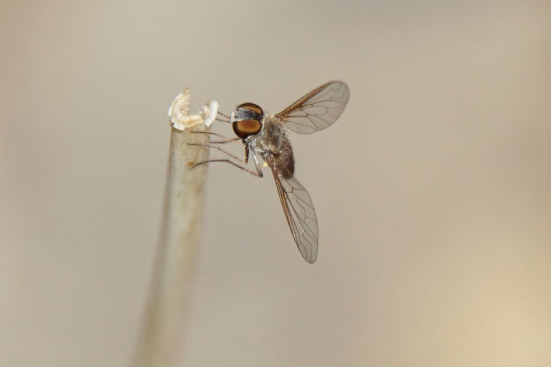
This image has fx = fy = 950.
Query: Give the depth of pixel <349, 226> relative to the camera. (Unit: centimetres)
Result: 7.3 cm.
Query: Camera distance of the fly seen at <281, 154> (centimetres)?
Result: 6.5 cm.
Query: camera to pixel <371, 82> distance pls
(Unit: centimetres)
Result: 8.0 cm.
Query: Under 6 cm from the camera, pixel <449, 184>? True or false?
Result: False.
Query: What's the distance between the fly seen at <281, 154> and pixel <349, 226> (centimetres)?
Result: 1.1 cm.
Query: Depth estimate for pixel <211, 282>, please. (Unit: centimetres)
Result: 6.8 cm.
Query: Pixel <371, 82> to pixel <211, 282>, how far (centimetres)?
Result: 2.4 cm.
